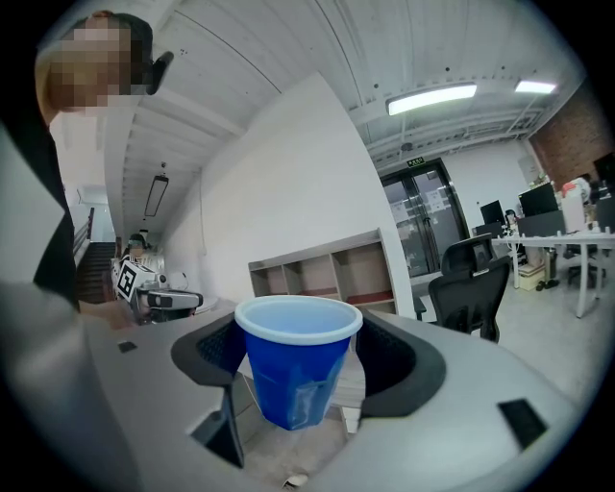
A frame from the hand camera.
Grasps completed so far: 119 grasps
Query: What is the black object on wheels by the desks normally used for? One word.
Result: Sitting
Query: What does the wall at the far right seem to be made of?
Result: It seems to be made of brick.
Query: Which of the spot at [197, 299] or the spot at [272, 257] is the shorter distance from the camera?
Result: the spot at [197, 299]
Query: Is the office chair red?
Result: No, it's black.
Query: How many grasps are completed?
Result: 119 grasps
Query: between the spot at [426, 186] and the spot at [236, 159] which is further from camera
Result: the spot at [426, 186]
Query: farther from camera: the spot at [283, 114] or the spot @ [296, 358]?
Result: the spot at [283, 114]
